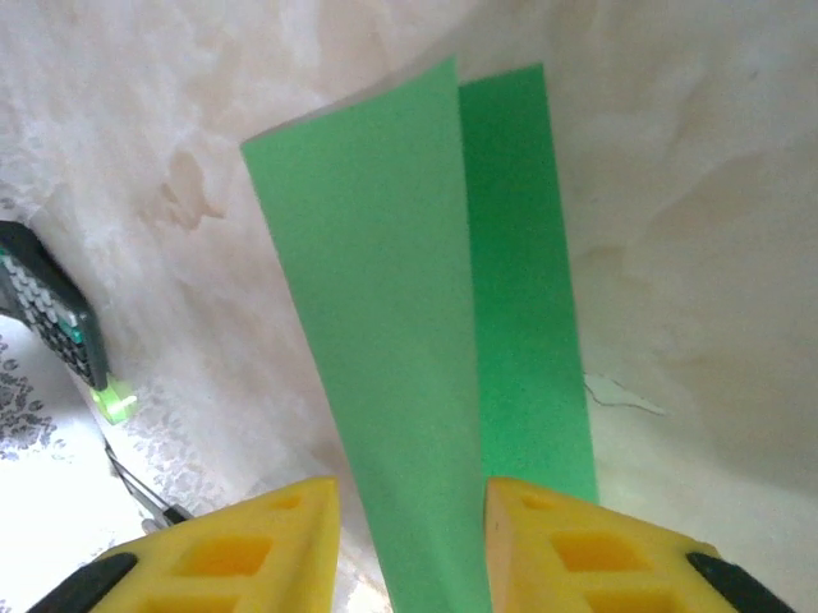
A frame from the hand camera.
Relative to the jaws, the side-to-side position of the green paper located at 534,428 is 0.028 m to the right.
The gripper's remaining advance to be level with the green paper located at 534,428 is 0.022 m.
